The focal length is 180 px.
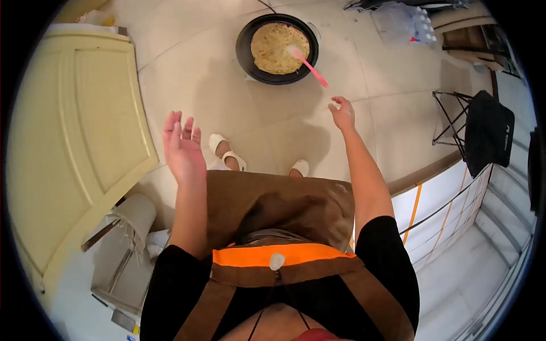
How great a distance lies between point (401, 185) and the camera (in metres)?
0.724

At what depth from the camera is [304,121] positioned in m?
0.862

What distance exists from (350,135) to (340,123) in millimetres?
48

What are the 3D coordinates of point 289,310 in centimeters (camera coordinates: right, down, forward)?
(2.0, 18.4, 17.7)

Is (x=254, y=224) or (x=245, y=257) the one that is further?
(x=254, y=224)

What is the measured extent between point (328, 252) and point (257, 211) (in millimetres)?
264

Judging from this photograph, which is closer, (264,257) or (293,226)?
(264,257)

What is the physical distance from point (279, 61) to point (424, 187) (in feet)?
3.952

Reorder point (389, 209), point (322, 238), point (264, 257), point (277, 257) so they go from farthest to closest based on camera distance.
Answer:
point (322, 238) > point (389, 209) > point (264, 257) > point (277, 257)

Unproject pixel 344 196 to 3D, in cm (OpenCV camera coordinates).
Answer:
(21.8, 7.6, 50.9)

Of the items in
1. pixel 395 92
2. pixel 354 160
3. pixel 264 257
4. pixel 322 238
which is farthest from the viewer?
pixel 395 92

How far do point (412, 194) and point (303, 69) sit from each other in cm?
103.8

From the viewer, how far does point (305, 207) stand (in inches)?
19.88

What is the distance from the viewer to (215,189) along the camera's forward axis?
0.541m

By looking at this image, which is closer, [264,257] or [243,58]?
[264,257]

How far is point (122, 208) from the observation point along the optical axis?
0.751 meters

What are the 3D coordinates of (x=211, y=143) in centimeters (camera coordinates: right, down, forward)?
(-31.1, -14.0, 83.2)

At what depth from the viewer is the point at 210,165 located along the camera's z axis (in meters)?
0.713

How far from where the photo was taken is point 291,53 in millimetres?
640

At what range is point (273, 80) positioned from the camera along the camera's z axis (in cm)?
68.4

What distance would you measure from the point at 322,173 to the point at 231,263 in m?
0.787

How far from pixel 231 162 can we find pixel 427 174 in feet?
3.652

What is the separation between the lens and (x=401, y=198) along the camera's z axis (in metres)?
0.898
